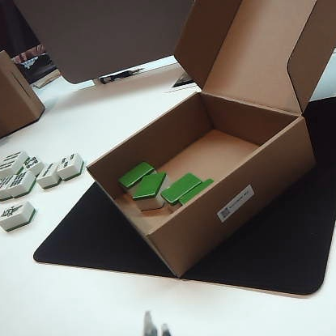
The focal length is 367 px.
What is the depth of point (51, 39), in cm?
95.3
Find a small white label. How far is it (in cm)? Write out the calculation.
Location: (235, 203)
Opposite edges: (218, 219), (252, 188)
Size in pixels = √((252 − 218)² + (219 − 188)²) = 46 px
Actual size ≈ 4.3 cm
Depth = focal length × actual size ÷ size in pixels = 367 × 4.3 ÷ 46 = 34.3 cm
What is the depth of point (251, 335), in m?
0.273
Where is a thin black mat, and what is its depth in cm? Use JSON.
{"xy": [284, 235], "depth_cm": 33.0}
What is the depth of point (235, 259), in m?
0.332
